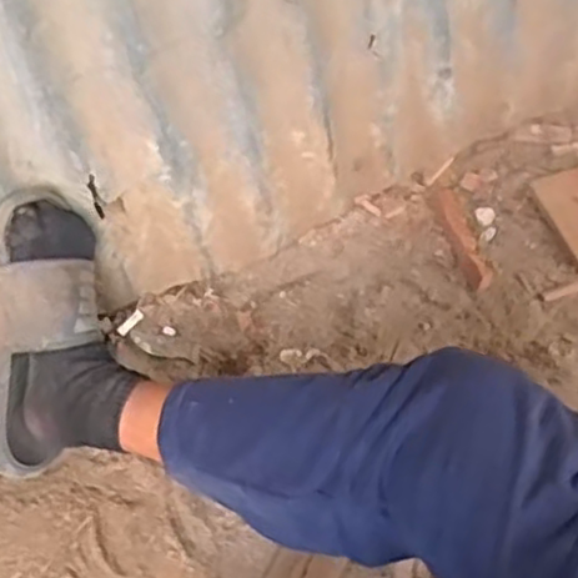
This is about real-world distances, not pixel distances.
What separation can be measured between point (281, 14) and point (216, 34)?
0.209ft

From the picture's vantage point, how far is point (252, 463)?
2.019ft

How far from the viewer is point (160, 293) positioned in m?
0.90

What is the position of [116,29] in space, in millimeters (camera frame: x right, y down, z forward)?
(-139, -209, 691)

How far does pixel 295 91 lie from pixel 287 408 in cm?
33.8

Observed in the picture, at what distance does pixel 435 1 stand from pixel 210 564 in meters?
0.59

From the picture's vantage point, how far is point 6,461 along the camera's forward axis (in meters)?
0.78

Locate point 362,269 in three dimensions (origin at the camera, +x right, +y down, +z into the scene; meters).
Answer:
(0.080, -0.021, 0.907)

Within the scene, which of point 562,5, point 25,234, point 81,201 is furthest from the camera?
point 562,5

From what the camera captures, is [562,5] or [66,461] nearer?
[66,461]

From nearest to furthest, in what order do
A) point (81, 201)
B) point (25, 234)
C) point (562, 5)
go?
point (25, 234) < point (81, 201) < point (562, 5)

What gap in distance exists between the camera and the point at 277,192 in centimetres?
86.8

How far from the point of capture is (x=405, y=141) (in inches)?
36.81

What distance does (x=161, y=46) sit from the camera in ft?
2.35

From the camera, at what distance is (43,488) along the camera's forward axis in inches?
31.24

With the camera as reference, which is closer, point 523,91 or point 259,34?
point 259,34

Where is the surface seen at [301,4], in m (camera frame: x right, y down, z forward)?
(0.011, -0.254, 0.762)

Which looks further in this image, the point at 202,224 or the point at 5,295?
the point at 202,224

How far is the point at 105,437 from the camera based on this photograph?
2.443ft

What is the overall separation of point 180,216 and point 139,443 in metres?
0.23

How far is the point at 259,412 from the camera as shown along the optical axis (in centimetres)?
62.9

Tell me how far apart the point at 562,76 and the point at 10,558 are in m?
0.78

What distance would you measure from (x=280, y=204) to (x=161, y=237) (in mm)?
127
